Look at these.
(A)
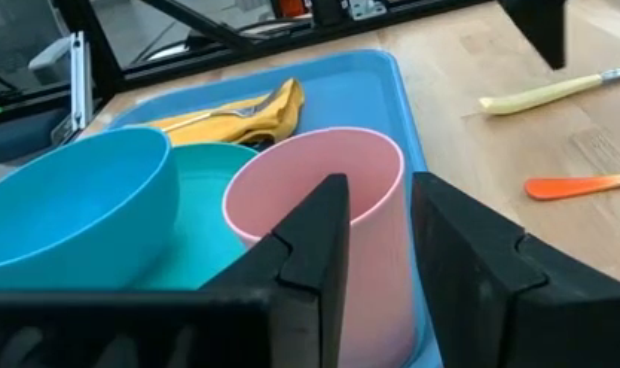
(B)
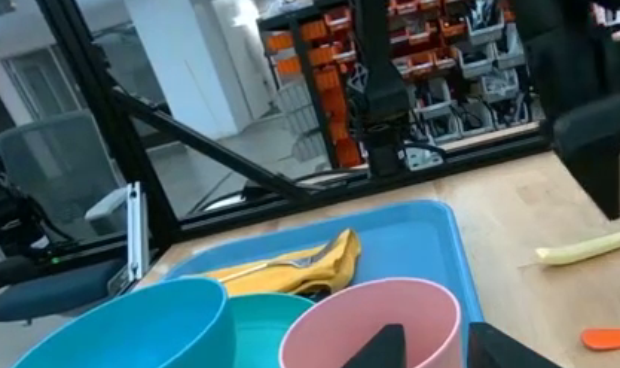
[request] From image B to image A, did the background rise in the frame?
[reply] yes
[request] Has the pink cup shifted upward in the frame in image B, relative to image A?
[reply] no
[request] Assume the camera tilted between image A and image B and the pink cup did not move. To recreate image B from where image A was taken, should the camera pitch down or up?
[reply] up
